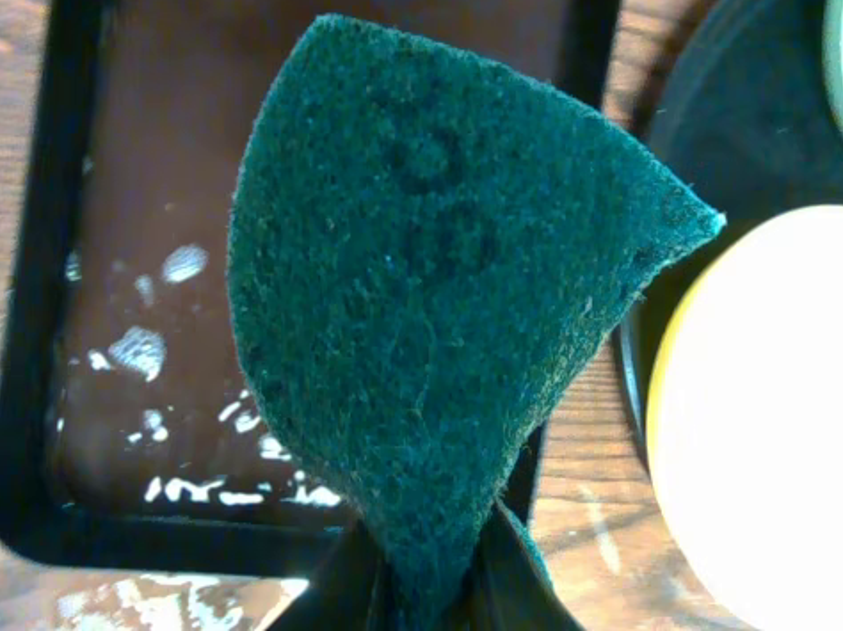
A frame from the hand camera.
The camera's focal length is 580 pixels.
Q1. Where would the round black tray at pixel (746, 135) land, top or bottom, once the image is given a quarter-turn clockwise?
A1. Bottom

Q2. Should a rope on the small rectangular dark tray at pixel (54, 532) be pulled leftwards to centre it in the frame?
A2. No

